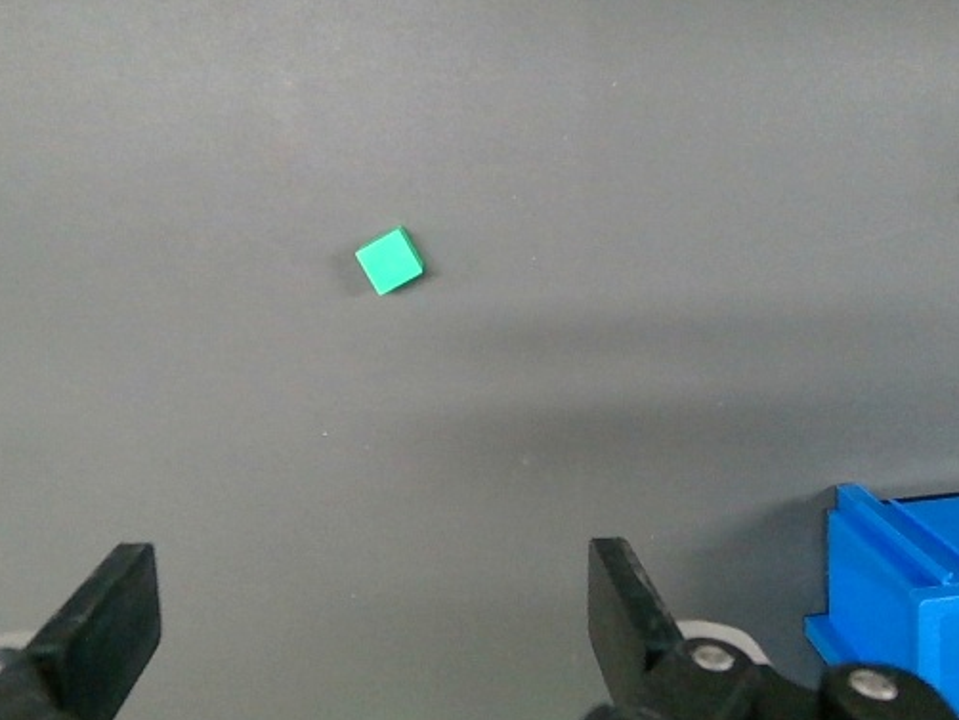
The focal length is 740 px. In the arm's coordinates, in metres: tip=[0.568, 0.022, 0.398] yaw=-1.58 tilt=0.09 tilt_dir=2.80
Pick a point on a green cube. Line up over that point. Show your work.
Green cube: pixel (388, 258)
Spot straight below the gripper: (425, 297)
Error right in the picture ≈ -0.024 m
Error up in the picture ≈ 0.033 m
Picture right, in the arm's axes = (cos(yaw), sin(yaw)) = (cos(-1.58), sin(-1.58)) = (-0.009, -1.000)
Picture up, in the arm's axes = (-sin(yaw), cos(yaw)) = (1.000, -0.009)
Move = error right × picture right + error up × picture up = -0.024 × (-0.009, -1.000) + 0.033 × (1.000, -0.009) = (0.033, 0.024) m
Goal = tip + move = (0.568, 0.022) + (0.033, 0.024) = (0.601, 0.046) m
Length of the move = √(0.033² + 0.024²) = 0.041 m
Already lined up (within 0.02 m)? 0.041 ≥ 0.02, so no
